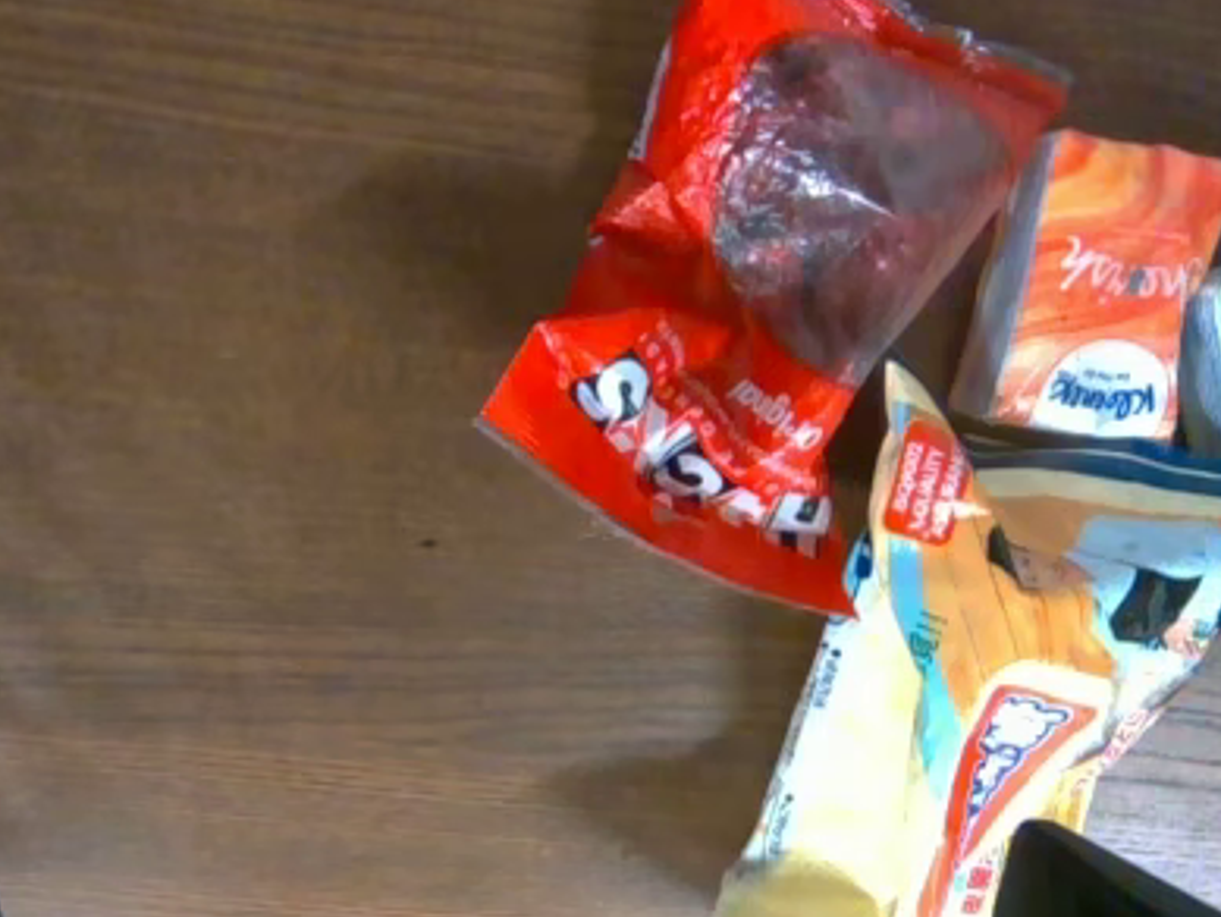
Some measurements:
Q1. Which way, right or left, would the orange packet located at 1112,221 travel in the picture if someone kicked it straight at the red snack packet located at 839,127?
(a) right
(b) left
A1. b

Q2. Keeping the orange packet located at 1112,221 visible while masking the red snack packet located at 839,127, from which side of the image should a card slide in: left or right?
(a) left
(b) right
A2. a

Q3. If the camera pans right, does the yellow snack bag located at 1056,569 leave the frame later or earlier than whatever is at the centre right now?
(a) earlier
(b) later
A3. b

